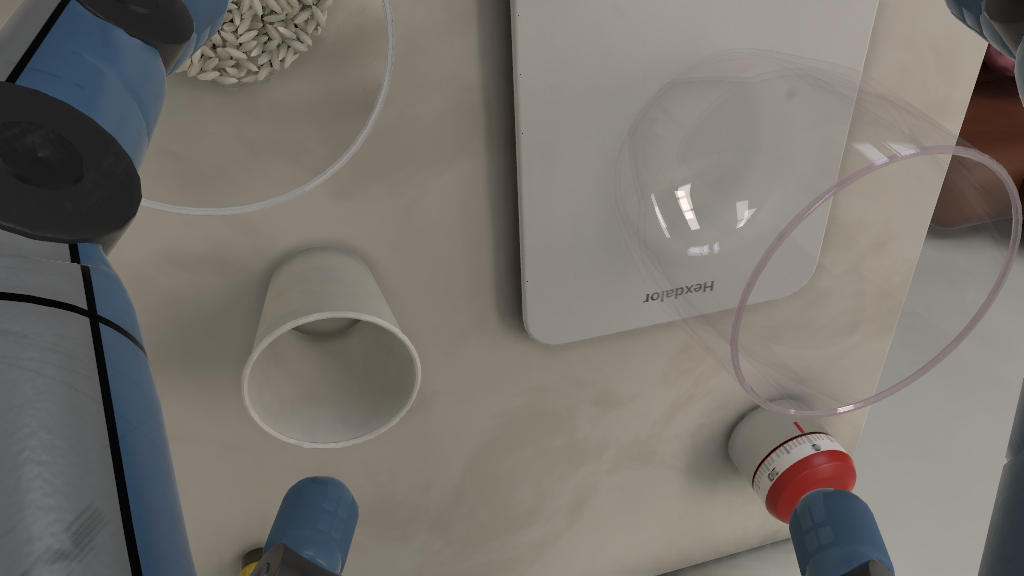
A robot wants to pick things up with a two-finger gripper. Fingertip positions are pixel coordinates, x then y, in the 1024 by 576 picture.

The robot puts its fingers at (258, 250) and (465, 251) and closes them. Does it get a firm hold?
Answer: No

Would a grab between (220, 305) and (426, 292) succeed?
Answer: Yes

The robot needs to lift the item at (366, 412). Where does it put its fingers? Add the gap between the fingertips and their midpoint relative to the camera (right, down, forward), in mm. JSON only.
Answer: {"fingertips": [[219, 353], [430, 326]], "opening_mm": 90, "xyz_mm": [-80, 22, 322]}

